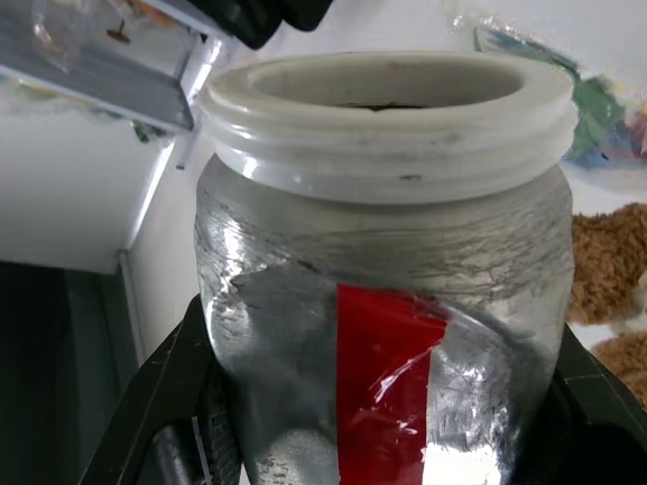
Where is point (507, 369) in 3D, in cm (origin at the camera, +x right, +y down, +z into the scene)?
(2.4, 1.7, 5.8)

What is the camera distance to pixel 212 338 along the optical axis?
2.54 inches

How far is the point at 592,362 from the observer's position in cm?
6.6

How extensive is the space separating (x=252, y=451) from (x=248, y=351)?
2.0cm

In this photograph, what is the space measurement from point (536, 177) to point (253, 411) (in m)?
0.050

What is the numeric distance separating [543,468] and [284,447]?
1.49 inches

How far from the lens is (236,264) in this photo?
58 millimetres

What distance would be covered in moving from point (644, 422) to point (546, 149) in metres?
0.038

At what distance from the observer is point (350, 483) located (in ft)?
0.206

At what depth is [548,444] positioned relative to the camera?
62 millimetres

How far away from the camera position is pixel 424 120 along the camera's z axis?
51 mm

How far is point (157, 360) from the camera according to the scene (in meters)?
0.066

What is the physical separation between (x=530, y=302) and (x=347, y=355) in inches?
0.97

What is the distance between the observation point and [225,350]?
0.062m

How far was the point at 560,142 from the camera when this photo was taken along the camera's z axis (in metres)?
0.058

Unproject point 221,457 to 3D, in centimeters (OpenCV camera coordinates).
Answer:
(-1.5, 3.2, 6.5)

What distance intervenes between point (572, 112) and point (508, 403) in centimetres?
4.1

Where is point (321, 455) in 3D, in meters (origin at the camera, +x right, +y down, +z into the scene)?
(0.000, 0.030, 0.062)
